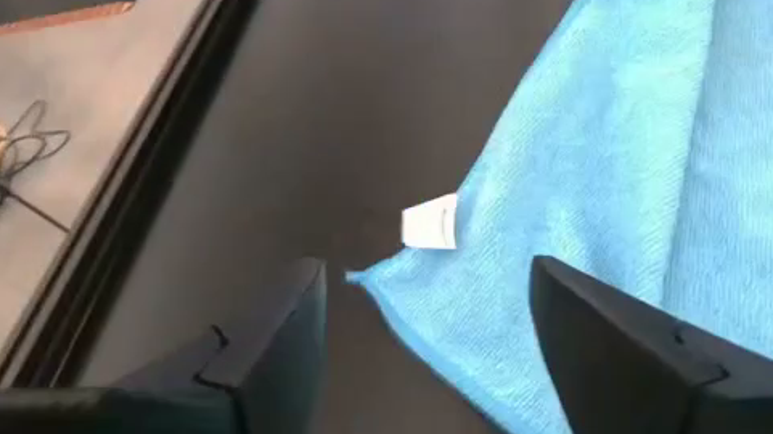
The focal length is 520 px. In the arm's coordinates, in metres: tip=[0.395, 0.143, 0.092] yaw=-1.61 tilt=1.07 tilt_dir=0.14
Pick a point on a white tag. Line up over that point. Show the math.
White tag: pixel (429, 224)
Where the gripper would land: (497, 413)
Gap right in the image ≈ -0.017 m
Gap up in the image ≈ 0.077 m
Image right, in the arm's axes = (cos(yaw), sin(yaw)) = (cos(-1.61), sin(-1.61)) = (-0.039, -0.999)
Image up, in the arm's axes = (-sin(yaw), cos(yaw)) = (0.999, -0.039)
Move = gap right · image right + gap up · image up = -0.017 · (-0.039, -0.999) + 0.077 · (0.999, -0.039) = (0.078, 0.014) m
New position = tip + move = (0.395, 0.143) + (0.078, 0.014) = (0.473, 0.157) m
Length of the move = √(0.078² + 0.014²) = 0.079 m
Lined up before moving (within 0.02 m)? 0.079 ≥ 0.02, so no
